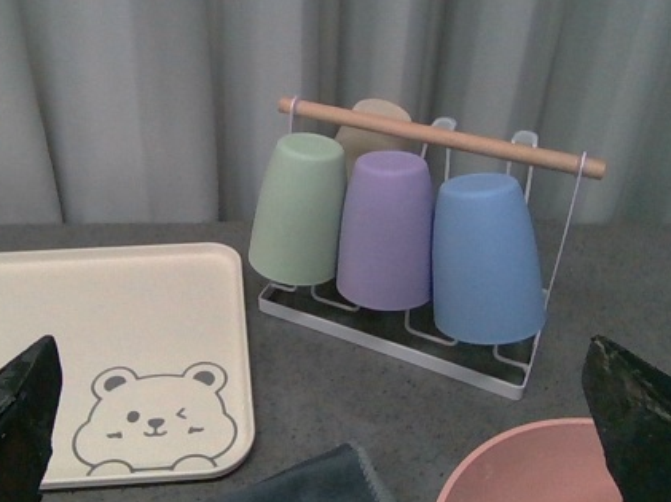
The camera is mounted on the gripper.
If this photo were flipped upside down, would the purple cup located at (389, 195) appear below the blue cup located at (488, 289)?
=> yes
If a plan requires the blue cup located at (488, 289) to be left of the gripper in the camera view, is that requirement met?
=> no
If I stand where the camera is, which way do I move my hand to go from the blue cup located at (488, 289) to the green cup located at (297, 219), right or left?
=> left
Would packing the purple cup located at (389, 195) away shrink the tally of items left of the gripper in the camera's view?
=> no
